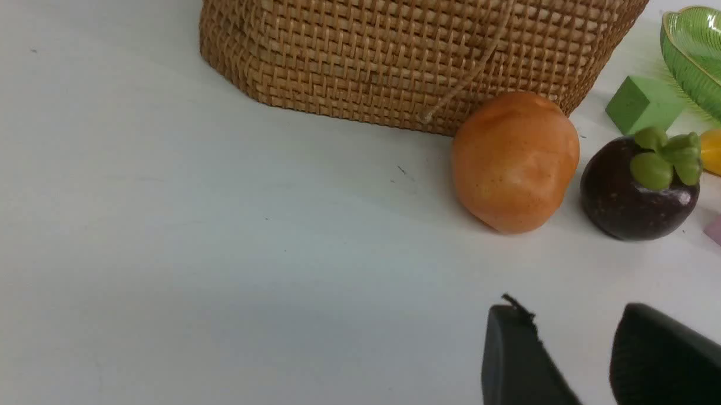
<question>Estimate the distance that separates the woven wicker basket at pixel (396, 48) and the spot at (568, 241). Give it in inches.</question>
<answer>6.0 inches</answer>
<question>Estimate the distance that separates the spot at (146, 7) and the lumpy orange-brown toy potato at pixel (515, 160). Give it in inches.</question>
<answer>10.5 inches</answer>
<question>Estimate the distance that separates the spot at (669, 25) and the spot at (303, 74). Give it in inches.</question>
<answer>16.5 inches</answer>
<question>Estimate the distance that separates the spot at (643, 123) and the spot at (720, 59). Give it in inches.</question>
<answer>9.9 inches</answer>
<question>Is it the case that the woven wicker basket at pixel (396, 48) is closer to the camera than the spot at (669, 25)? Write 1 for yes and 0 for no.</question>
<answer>1</answer>
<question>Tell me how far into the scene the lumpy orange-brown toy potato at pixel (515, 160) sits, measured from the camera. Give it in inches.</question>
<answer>10.4 inches</answer>
